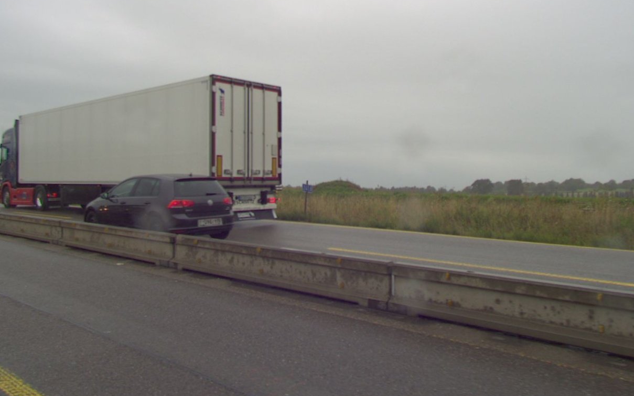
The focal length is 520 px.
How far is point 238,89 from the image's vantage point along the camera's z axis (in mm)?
12950

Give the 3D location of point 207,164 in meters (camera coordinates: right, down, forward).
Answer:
(-2.89, -0.86, 13.80)

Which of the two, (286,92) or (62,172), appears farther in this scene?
(62,172)

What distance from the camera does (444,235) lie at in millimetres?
12651

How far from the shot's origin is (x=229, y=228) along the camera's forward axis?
8.89 metres

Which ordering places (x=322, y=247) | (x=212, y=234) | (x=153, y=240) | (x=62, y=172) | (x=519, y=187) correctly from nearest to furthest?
(x=153, y=240) → (x=212, y=234) → (x=322, y=247) → (x=62, y=172) → (x=519, y=187)

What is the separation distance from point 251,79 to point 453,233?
653cm

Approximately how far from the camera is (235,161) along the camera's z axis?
1306cm

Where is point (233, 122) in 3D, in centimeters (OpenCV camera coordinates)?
(-212, -185, 1307)

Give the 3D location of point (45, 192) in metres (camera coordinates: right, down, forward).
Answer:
(-10.83, -0.23, 20.81)

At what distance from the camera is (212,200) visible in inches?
367

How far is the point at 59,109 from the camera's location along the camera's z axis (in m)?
19.7

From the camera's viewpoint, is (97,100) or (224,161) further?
(97,100)

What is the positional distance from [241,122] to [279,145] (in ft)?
3.86

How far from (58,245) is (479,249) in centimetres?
840

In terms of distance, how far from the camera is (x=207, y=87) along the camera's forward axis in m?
13.7

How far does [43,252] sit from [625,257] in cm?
1130

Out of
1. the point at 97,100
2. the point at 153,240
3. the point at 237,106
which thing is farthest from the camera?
the point at 97,100

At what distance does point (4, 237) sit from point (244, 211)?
735 cm

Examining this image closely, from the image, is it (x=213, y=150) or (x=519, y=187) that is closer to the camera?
(x=213, y=150)

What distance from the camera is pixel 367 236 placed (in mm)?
12468

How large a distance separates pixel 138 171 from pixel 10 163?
1090cm

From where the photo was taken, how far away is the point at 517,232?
566 inches
